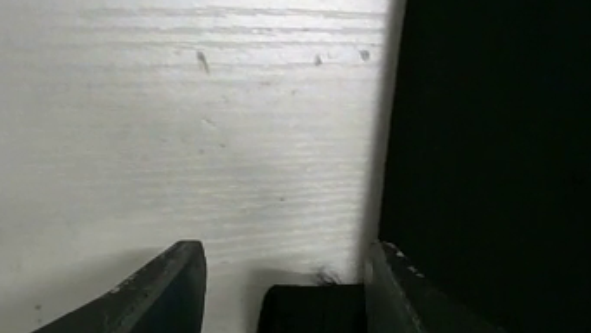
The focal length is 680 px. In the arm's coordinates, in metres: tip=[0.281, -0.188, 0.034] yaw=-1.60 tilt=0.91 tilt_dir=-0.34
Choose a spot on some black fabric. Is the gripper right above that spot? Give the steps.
Black fabric: pixel (583, 174)
Where the gripper would land: (248, 246)
Offset right in the picture ≈ 0.102 m
Offset up in the picture ≈ 0.018 m
Picture right, in the arm's axes = (cos(yaw), sin(yaw)) = (cos(-1.60), sin(-1.60)) = (-0.029, -1.000)
Picture up, in the arm's axes = (-sin(yaw), cos(yaw)) = (1.000, -0.029)
Move = offset right × picture right + offset up × picture up = 0.102 × (-0.029, -1.000) + 0.018 × (1.000, -0.029) = (0.015, -0.103) m
New position = tip + move = (0.281, -0.188) + (0.015, -0.103) = (0.296, -0.291) m
Distance to move = √(0.015² + (-0.103)²) = 0.104 m
Lined up (within 0.02 m)? 0.104 ≥ 0.02, so no
